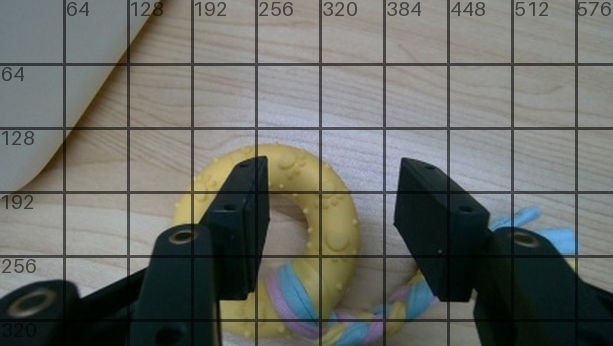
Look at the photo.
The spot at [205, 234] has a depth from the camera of 6.6 centimeters.
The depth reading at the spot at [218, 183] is 10.5 centimeters.
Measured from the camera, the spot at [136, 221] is 13.3 centimeters away.
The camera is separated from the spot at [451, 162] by 13.6 centimeters.
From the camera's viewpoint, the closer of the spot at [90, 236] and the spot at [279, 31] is the spot at [90, 236].
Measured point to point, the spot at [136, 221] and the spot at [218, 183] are 5.3 centimeters apart.
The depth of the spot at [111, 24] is 13.4 centimeters.
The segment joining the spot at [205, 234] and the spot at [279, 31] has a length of 12.6 centimeters.
